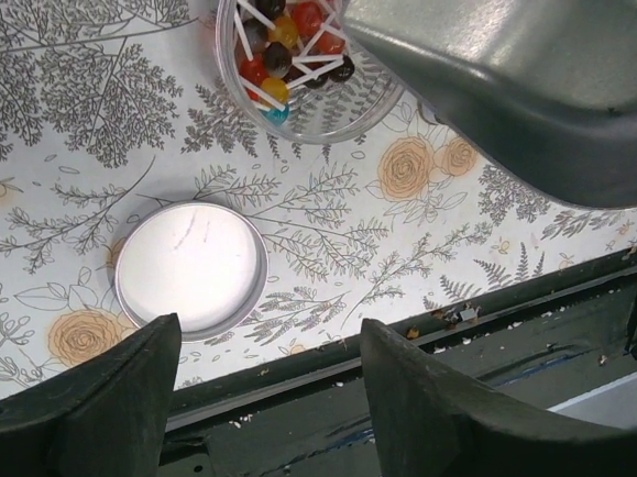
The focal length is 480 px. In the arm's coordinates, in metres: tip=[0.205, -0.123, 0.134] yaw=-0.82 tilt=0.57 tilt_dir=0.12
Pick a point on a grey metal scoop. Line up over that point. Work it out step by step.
Grey metal scoop: at (585, 87)
Spot straight below the gripper: (189, 214)
Offset right in the picture ≈ 0.138 m
Offset up in the picture ≈ 0.068 m
Picture right, in the arm's axes = (cos(yaw), sin(yaw)) = (cos(-0.82), sin(-0.82)) = (0.682, -0.731)
Picture up, in the arm's axes = (-sin(yaw), cos(yaw)) = (0.731, 0.682)
Move = offset right × picture right + offset up × picture up = 0.138 × (0.682, -0.731) + 0.068 × (0.731, 0.682) = (0.144, -0.055) m
New position = tip + move = (0.205, -0.123) + (0.144, -0.055) = (0.349, -0.178) m
Distance to move = √(0.144² + (-0.055)²) = 0.154 m
Lined up to begin with (within 0.02 m)? 0.154 ≥ 0.02, so no
